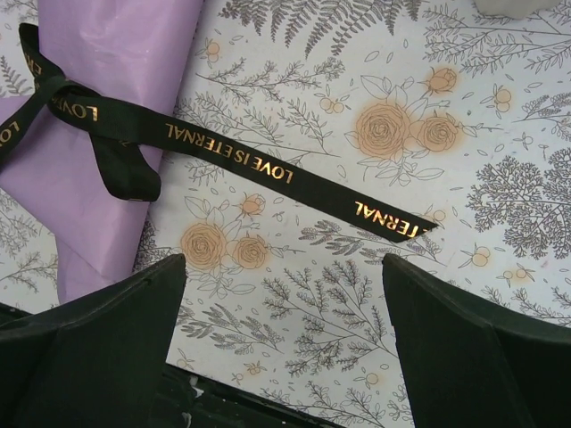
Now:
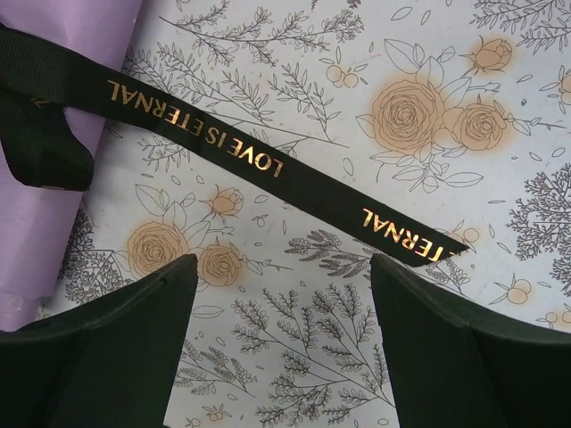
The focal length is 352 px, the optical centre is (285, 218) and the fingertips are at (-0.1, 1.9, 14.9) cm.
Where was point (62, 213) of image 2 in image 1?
[137, 221]
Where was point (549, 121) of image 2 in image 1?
[489, 125]
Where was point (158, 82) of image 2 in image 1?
[197, 120]
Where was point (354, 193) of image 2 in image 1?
[347, 190]
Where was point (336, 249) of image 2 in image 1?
[337, 233]
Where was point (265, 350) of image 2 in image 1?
[289, 316]
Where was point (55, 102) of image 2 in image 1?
[133, 142]
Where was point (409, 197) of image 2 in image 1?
[389, 190]
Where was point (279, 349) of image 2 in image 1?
[300, 314]
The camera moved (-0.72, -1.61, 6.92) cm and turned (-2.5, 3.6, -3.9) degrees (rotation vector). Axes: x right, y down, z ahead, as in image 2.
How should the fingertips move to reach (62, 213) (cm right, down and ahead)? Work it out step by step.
Match in image 1: (137, 221)
Lens distortion: small
Corrected for the turn = (137, 221) rotated by (2.5, -3.6, 3.9) degrees = (111, 194)
Shift in x = 111 − 62 = 49 px
Pixels from centre = 111 − 285 = -174 px
Depth = (focal length × move right − pixels from centre × move ahead) / shift = (352 × (-0.72) − (-174) × 6.92) / 49 = (-253.44 − (-1204.08)) / 49 = 950.64 / 49 = 19.4 cm
Right of the camera ≈ -12.5 cm
Down from the camera ≈ -0.2 cm
From the fingertips = (right, down, depth) − fingertips = (-12.5, -0.2, 19.4) − (-0.1, 1.9, 14.9) = (-12.4, -2.1, 4.5) cm
Between the fingers? no
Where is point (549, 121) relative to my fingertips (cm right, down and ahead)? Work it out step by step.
Match in image 1: (489, 125)
Lens distortion: small
Corrected for the turn = (489, 125) rotated by (2.5, -3.6, 3.9) degrees = (469, 125)
Shift in x = 469 − 549 = -80 px
Pixels from centre = 469 − 285 = 184 px
Depth = (focal length × move right − pixels from centre × move ahead) / shift = (352 × (-0.72) − 184 × 6.92) / (-80) = (-253.44 − 1273.28) / (-80) = -1526.72 / (-80) = 19.1 cm
Right of the camera ≈ 14.5 cm
Down from the camera ≈ -5.3 cm
From the fingertips = (right, down, depth) − fingertips = (14.5, -5.3, 19.1) − (-0.1, 1.9, 14.9) = (14.6, -7.2, 4.2) cm
Between the fingers? no
